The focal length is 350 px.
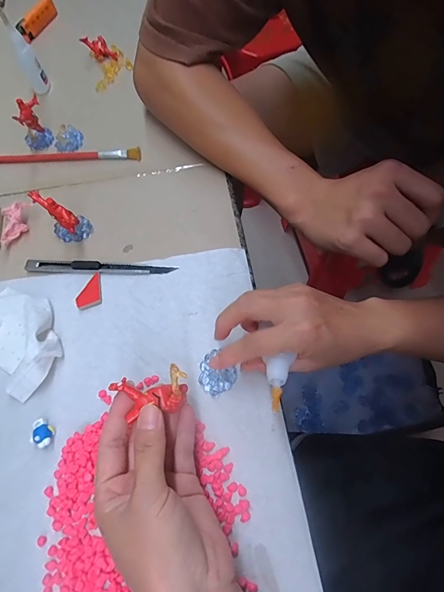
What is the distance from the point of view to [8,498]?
26.5 centimetres

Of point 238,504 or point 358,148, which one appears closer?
point 238,504

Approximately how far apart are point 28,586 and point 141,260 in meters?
0.26

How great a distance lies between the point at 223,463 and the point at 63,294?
21.3 cm

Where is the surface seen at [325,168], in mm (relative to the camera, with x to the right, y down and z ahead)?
(194, -238, 643)

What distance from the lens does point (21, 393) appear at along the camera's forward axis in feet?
0.96

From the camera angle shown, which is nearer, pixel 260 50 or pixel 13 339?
pixel 13 339

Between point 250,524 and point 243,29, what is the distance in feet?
1.51

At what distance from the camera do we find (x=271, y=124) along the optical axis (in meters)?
0.63

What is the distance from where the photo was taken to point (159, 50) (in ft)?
1.17

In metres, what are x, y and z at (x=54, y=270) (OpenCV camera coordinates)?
(-0.163, -0.025, 0.347)

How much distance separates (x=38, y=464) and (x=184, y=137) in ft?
1.11

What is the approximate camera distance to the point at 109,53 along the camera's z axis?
1.608ft

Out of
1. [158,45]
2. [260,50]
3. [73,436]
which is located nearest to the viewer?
[73,436]

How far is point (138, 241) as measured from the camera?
360mm

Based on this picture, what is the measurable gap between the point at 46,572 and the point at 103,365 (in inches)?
5.77

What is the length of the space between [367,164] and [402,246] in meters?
0.38

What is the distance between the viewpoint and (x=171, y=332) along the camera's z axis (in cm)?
31.2

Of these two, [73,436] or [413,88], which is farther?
[413,88]

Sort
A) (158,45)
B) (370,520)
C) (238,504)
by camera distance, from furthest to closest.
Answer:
(158,45), (370,520), (238,504)

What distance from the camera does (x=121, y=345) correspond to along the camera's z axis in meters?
0.31

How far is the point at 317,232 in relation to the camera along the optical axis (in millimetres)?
325

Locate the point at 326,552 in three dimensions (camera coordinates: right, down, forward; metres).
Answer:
(0.097, 0.237, 0.310)
